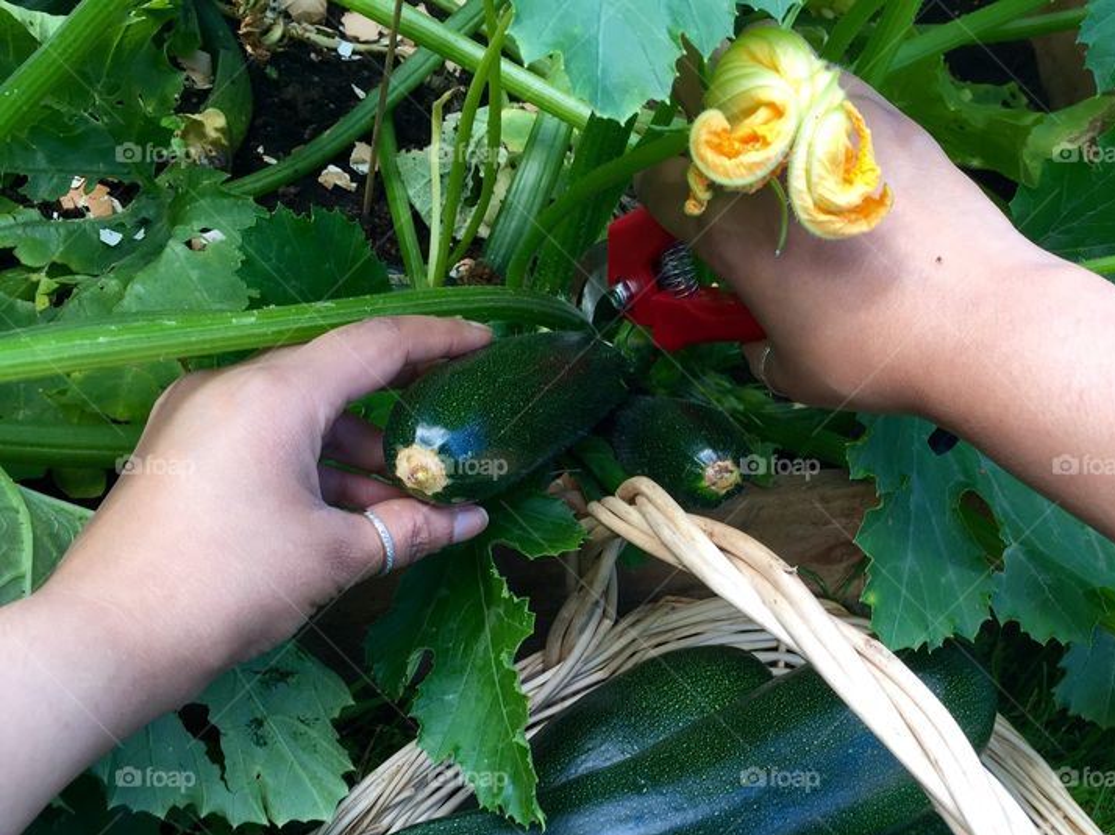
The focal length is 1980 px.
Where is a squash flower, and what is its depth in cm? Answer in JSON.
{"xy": [786, 135], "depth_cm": 58.4}
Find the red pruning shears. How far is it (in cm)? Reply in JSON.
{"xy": [659, 287], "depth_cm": 71.5}
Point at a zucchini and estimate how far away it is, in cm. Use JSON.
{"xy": [642, 832], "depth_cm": 71.7}
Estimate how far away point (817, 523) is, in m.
0.863
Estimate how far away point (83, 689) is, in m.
0.611
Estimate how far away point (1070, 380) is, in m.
0.612
